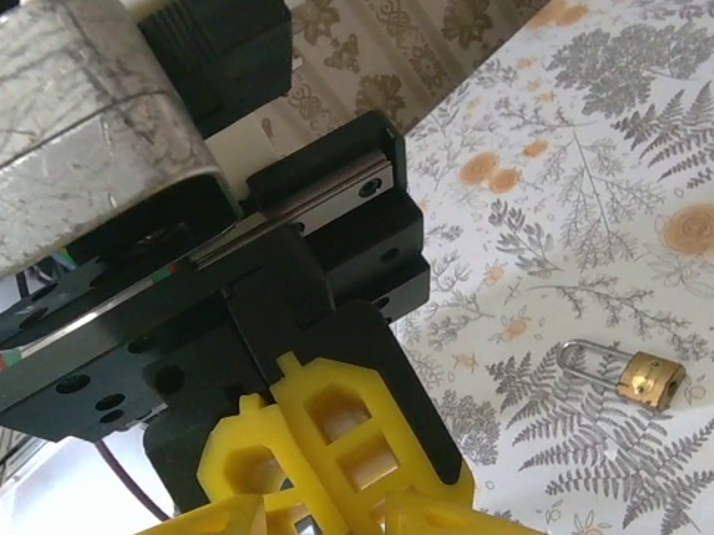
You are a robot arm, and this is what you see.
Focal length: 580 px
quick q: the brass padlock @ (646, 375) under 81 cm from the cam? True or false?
True.
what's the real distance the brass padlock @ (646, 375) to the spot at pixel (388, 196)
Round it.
It's about 26 cm.
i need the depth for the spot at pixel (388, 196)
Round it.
I'd say 14 cm.
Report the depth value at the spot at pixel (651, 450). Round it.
Looks like 32 cm.
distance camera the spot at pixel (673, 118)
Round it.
Around 46 cm.
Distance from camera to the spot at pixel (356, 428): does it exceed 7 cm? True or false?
True.
